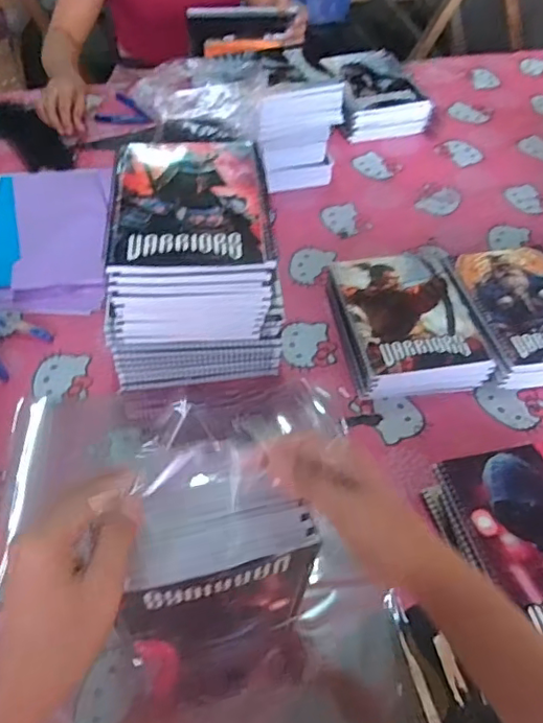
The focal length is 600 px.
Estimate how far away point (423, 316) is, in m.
0.75
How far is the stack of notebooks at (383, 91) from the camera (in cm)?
112.6
